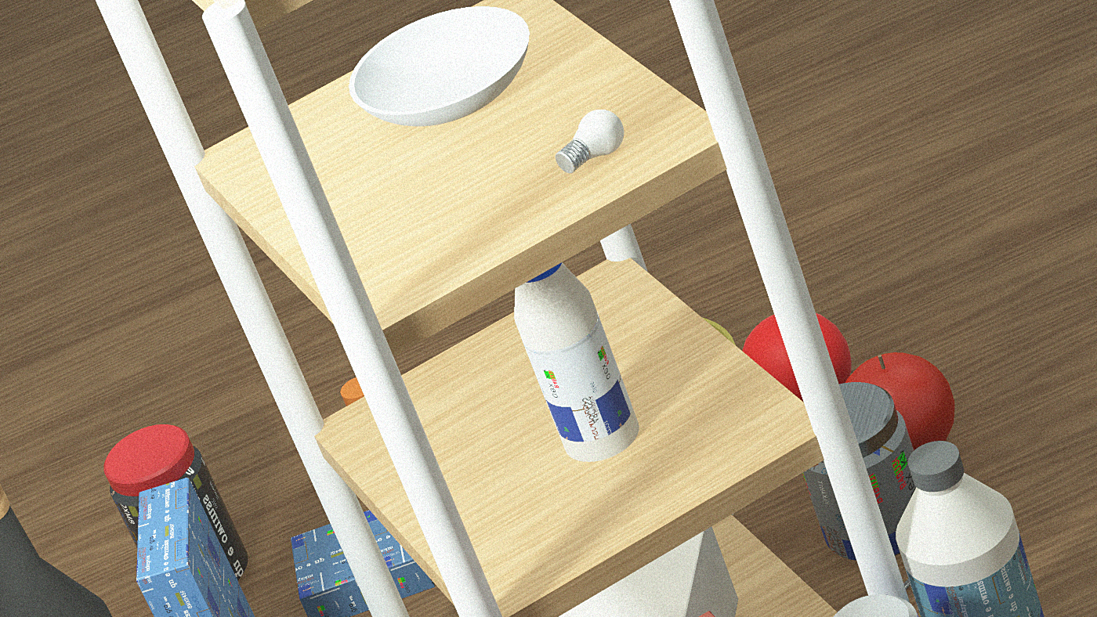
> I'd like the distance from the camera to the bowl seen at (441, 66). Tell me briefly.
The camera sees the bowl seen at (441, 66) at a depth of 1.88 m.
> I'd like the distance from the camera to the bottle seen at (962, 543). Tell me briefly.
The camera sees the bottle seen at (962, 543) at a depth of 1.88 m.
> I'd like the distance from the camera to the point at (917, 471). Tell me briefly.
The camera sees the point at (917, 471) at a depth of 1.87 m.
